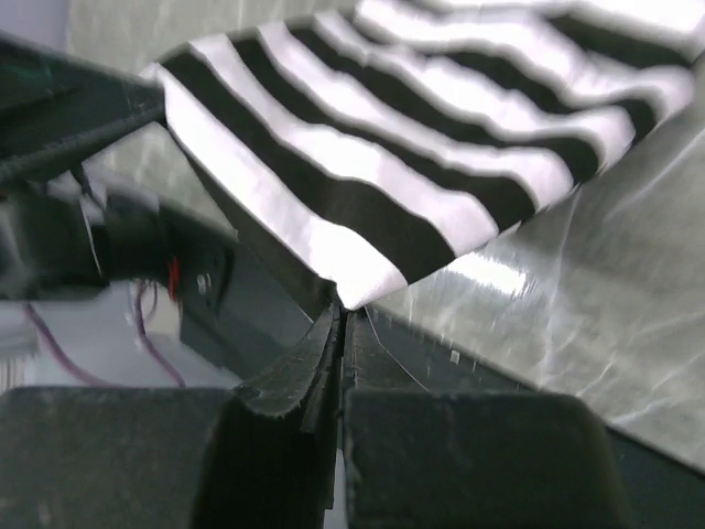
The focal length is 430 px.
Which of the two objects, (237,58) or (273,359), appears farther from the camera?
(273,359)

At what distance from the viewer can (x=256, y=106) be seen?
20.8 centimetres

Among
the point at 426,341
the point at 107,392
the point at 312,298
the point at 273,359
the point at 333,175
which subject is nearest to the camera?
the point at 107,392

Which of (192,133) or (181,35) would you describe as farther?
(181,35)

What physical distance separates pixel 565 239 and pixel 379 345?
6.87 inches

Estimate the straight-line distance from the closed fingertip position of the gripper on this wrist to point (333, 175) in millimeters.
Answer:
66

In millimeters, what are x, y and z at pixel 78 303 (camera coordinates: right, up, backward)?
(-233, -34, -354)

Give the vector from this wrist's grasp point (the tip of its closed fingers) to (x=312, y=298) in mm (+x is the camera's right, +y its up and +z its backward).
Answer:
(-12, 6, -6)

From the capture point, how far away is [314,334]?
114 mm

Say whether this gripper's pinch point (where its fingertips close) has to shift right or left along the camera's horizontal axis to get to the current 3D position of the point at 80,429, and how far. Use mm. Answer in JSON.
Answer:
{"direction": "left", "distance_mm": 16}

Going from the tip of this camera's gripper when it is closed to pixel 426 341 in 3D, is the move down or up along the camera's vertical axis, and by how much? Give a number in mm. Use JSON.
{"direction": "down", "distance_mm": 34}

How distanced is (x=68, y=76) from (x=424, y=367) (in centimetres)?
25.3

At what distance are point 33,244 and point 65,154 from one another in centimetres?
15.4

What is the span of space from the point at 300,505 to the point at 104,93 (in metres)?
0.21

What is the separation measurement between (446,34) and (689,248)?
0.17 meters

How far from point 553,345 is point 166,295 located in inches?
14.19

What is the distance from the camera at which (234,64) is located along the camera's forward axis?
220mm

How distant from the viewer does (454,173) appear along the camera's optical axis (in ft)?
0.59

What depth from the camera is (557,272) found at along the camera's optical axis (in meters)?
0.24

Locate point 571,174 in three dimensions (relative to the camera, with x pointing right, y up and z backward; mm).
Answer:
(86, 36, -176)

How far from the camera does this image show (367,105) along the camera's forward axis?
0.22 meters

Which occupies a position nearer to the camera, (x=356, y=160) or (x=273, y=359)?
(x=356, y=160)

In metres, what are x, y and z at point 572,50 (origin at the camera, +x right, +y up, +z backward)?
(0.104, 0.104, -0.211)

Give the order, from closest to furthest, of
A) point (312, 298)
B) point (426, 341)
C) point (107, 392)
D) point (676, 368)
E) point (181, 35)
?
point (107, 392) → point (312, 298) → point (676, 368) → point (426, 341) → point (181, 35)

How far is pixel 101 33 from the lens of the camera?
46.0 centimetres

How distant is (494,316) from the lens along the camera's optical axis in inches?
10.42

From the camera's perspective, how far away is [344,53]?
241 mm
